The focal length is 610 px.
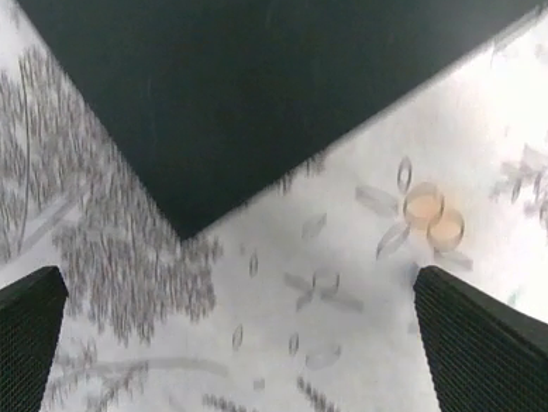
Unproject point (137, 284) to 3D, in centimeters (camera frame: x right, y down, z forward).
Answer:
(-3.9, 2.2, 16.9)

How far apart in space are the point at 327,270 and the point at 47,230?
0.264 ft

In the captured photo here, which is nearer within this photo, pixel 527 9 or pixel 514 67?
pixel 527 9

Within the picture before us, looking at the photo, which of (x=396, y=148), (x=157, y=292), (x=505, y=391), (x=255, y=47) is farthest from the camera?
(x=157, y=292)

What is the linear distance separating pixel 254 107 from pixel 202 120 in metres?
0.012

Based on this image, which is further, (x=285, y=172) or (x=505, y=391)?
(x=285, y=172)

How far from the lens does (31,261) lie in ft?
0.571

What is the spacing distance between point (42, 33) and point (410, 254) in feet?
0.334

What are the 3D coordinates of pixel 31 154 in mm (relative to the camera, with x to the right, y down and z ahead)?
(-68, -14, 167)

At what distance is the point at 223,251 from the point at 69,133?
0.174 feet

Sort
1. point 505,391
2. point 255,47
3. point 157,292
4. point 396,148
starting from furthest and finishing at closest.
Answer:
point 157,292, point 396,148, point 255,47, point 505,391

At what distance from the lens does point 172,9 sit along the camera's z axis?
12.6 centimetres

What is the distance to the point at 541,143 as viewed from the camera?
5.62 inches

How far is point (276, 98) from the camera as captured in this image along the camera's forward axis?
0.413 ft

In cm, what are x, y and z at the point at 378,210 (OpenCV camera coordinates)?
(2.6, 0.1, 15.3)

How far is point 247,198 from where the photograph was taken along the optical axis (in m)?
0.132

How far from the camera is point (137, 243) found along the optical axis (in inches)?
6.57

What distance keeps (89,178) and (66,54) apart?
1.67 inches

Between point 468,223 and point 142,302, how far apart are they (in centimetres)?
9.0

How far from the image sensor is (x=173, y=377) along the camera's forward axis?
174mm

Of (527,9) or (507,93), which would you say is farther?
(507,93)

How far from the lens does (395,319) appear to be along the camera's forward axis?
0.519ft

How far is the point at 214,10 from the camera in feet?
0.408
